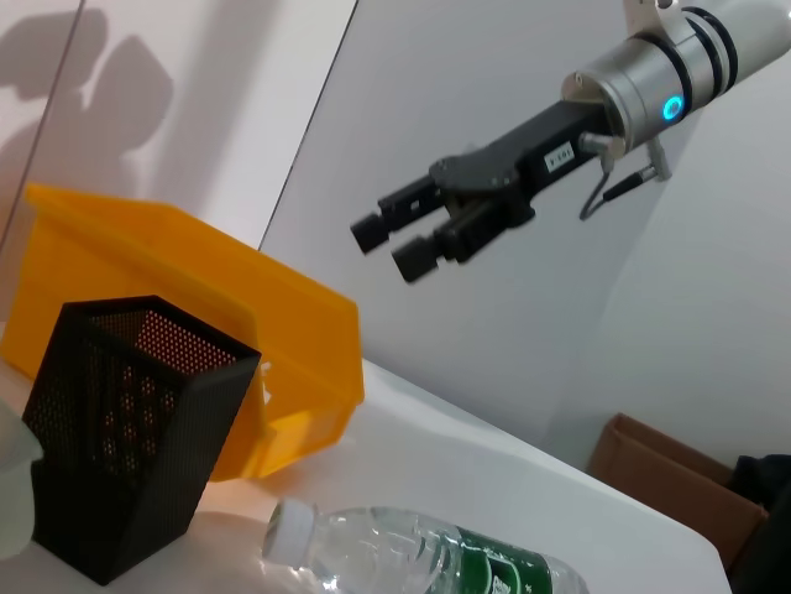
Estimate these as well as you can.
Query: I'd like the real length of the bottle cap located at 289,532, please.
Result: 3.2 cm
Query: Where along the depth axis is the bottle cap located at 289,532, counting from the camera?
Result: 38.5 cm
Query: Does the bottle cap located at 289,532 stretch wider than 1 cm? Write 1 for yes and 0 for no.
Result: 1
